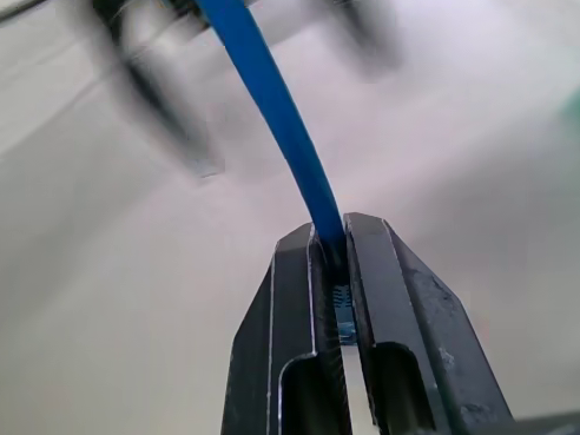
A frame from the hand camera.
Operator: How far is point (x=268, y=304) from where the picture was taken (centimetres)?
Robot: 7.3 centimetres.
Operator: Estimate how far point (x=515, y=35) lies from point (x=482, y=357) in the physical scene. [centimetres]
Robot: 22.5 centimetres.
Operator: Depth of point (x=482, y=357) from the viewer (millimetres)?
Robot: 62 millimetres.
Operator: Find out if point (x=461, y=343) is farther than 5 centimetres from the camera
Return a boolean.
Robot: True
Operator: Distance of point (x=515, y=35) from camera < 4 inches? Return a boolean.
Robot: False
